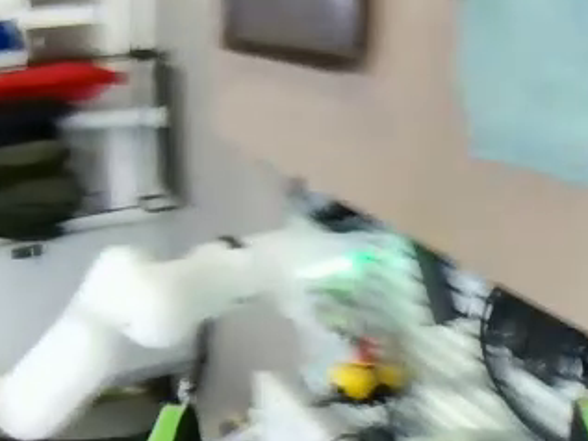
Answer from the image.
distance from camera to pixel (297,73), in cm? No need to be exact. about 87 centimeters
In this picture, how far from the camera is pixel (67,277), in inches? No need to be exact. about 171 inches
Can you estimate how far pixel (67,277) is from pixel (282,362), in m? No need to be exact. about 1.83 meters
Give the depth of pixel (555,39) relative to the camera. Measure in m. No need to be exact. about 0.47 meters
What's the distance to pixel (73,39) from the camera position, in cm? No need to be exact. about 403 centimeters
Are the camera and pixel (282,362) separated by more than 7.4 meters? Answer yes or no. no
